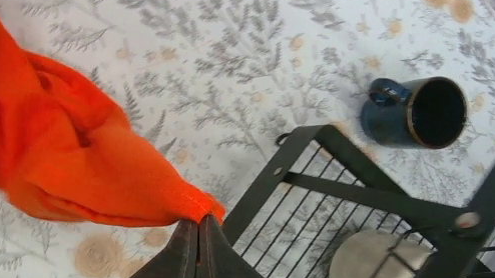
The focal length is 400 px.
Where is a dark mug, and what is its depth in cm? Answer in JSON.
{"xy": [420, 113], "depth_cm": 39.2}
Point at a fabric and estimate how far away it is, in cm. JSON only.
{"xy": [39, 136], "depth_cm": 27.8}
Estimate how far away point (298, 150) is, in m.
0.33
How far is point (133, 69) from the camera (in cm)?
36.0
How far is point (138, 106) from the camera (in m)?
0.36
